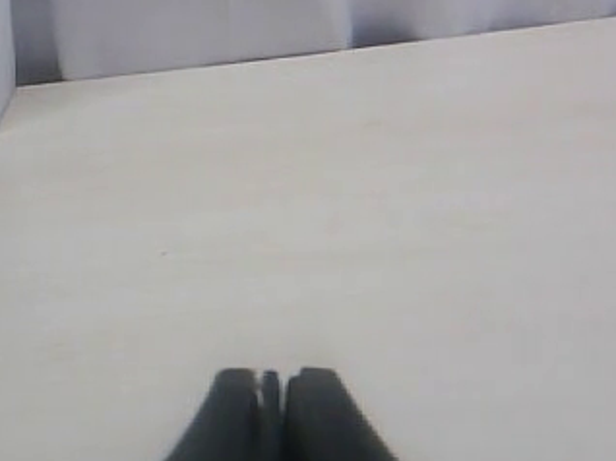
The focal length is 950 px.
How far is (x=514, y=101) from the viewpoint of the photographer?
1.880 ft

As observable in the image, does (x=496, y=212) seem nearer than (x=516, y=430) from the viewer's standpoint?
No

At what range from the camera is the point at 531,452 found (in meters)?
0.346

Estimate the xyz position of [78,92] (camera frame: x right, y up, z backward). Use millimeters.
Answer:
(-161, 97, -666)

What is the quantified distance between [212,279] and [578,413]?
0.188 meters

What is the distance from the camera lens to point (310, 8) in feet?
2.139

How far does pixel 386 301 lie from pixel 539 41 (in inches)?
11.20

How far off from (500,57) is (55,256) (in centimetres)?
31.5

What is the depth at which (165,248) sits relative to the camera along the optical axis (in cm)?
49.4

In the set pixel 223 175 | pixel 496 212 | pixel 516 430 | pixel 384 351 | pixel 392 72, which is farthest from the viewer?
pixel 392 72

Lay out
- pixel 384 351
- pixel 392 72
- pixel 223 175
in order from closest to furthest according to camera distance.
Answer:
pixel 384 351 < pixel 223 175 < pixel 392 72

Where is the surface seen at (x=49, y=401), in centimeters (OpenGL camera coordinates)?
(-11.1, -7.4, -40.9)

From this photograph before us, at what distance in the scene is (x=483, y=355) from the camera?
1.291 feet

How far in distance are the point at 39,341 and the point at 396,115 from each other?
0.842ft

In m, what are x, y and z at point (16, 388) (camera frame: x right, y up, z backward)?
(-0.128, -0.070, -0.419)

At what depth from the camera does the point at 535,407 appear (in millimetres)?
364

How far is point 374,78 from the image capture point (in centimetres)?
62.7

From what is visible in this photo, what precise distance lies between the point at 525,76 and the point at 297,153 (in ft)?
0.512

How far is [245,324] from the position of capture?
1.427 feet

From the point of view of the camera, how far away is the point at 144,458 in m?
0.373

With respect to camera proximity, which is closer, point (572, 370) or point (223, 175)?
point (572, 370)

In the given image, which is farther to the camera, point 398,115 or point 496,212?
point 398,115

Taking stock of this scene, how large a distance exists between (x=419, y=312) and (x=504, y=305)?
0.037m
